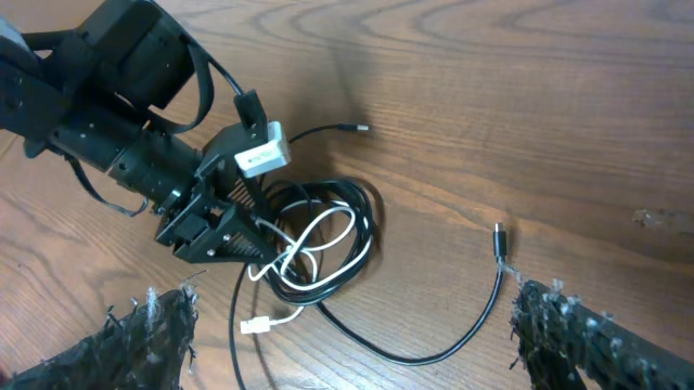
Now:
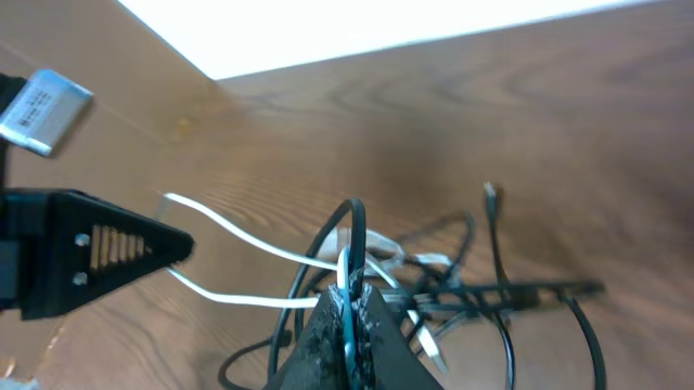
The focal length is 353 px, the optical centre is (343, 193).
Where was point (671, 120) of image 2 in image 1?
[535, 63]
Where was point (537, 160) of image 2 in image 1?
[429, 92]
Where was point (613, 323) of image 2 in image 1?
[466, 225]
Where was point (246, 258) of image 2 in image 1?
hidden
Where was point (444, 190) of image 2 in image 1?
[347, 115]
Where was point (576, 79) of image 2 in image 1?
[472, 21]
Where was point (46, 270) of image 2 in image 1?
moved
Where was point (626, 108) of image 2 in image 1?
[505, 50]
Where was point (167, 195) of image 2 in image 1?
hidden
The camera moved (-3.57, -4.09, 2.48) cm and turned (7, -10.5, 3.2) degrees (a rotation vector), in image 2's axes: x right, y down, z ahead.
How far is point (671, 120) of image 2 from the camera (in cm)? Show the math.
Same point in image 1: (535, 63)
Lens distortion: small
Corrected for the turn = (535, 63) rotated by (-7, 10.5, -3.2) degrees = (611, 84)
Disparity in x = 611 - 671 = -60 px
Pixels from centre = 611 - 343 = 268 px
Depth = (focal length * move right - pixels from centre * move ahead) / disparity = (353 * (-3.57) - 268 * 2.48) / (-60) = (-1260.21 - 664.64) / (-60) = -1924.85 / (-60) = 32.1 cm
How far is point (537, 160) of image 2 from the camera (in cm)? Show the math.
Same point in image 1: (429, 92)
Lens distortion: small
Corrected for the turn = (429, 92) rotated by (-7, 10.5, -3.2) degrees = (493, 126)
Disparity in x = 493 - 537 = -44 px
Pixels from centre = 493 - 343 = 150 px
Depth = (focal length * move right - pixels from centre * move ahead) / disparity = (353 * (-3.57) - 150 * 2.48) / (-44) = (-1260.21 - 372) / (-44) = -1632.21 / (-44) = 37.1 cm
